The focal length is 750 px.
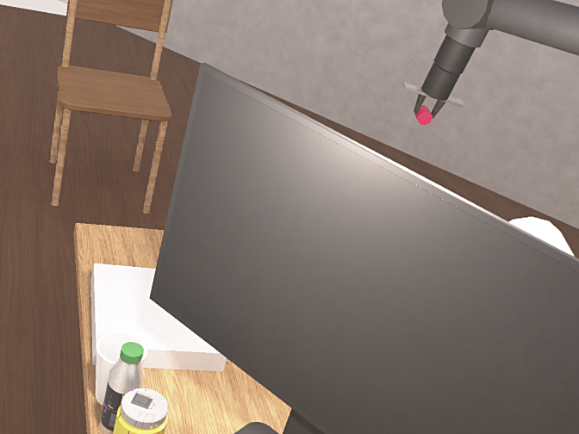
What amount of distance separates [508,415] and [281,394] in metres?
0.30

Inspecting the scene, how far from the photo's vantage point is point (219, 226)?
3.153 ft

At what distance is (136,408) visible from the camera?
3.095 ft

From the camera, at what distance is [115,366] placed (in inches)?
38.85

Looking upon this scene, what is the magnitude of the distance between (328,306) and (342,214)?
11.7cm

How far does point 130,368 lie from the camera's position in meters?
0.98

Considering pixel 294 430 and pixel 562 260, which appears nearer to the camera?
pixel 562 260

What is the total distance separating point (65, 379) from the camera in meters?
2.21

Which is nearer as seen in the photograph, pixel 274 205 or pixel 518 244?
pixel 518 244

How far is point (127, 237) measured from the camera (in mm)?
1481

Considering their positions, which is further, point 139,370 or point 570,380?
point 139,370

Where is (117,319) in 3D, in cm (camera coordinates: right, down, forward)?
(-27.7, 16.5, 119.1)

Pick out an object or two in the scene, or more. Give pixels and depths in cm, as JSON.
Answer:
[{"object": "bottle", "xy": [121, 383], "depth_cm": 98.1}, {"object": "jar", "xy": [142, 413], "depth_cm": 93.9}, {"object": "cylinder", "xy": [424, 115], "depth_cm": 145.4}]

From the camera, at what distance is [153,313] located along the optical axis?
4.034ft

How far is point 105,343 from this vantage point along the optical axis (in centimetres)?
107.2

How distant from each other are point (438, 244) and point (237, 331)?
32.8cm

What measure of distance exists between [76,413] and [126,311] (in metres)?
1.03

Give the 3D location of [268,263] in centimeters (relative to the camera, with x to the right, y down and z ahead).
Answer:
(-2.6, 5.7, 92.6)
